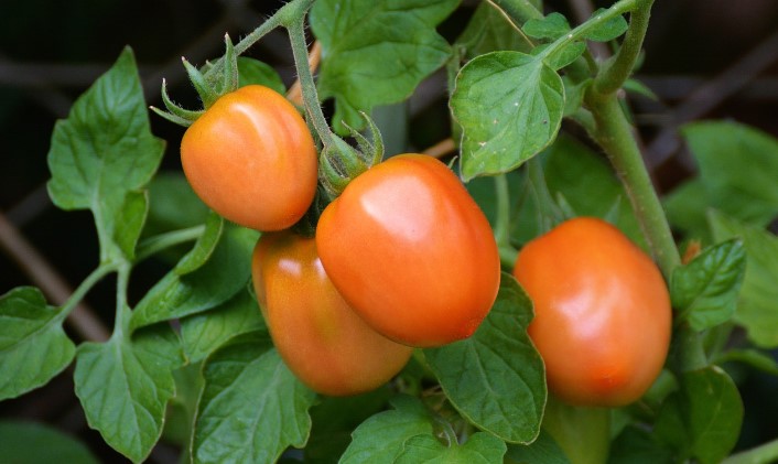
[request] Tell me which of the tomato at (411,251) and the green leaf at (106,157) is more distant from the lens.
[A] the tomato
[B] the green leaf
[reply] B
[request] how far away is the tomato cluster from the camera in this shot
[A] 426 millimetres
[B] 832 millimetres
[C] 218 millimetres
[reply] A
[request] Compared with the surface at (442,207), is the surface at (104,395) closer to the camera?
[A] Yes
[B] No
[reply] B
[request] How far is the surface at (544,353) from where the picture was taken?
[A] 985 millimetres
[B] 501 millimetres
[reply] B
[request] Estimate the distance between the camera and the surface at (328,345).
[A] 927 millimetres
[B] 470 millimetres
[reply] B
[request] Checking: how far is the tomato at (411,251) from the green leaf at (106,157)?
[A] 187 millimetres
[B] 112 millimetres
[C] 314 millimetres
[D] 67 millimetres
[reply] A
